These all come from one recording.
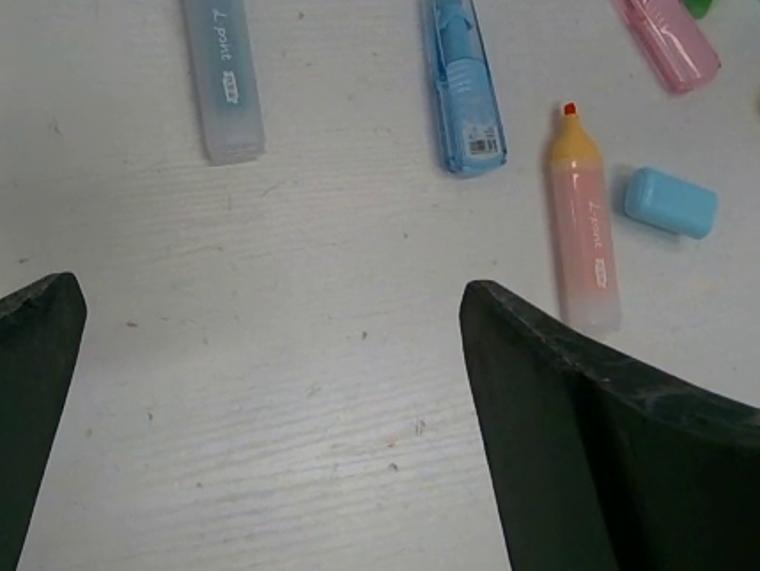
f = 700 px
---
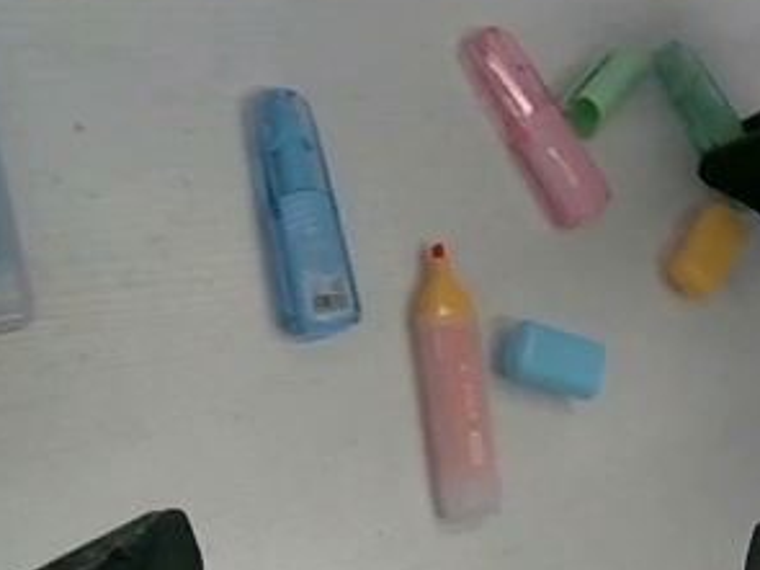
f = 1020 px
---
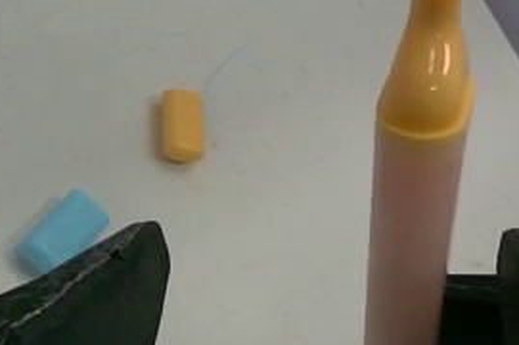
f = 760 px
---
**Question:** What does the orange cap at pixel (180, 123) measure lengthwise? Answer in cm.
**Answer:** 4.3

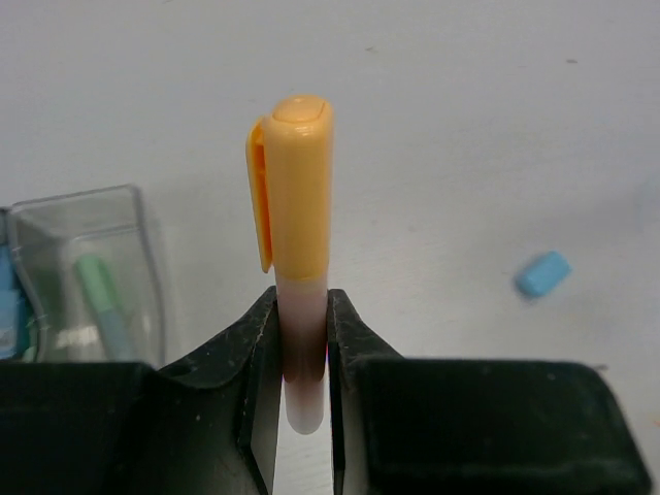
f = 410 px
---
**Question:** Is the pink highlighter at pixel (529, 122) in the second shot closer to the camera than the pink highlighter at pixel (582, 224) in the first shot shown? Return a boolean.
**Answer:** false

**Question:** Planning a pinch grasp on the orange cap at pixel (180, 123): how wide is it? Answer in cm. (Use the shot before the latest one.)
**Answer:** 2.7

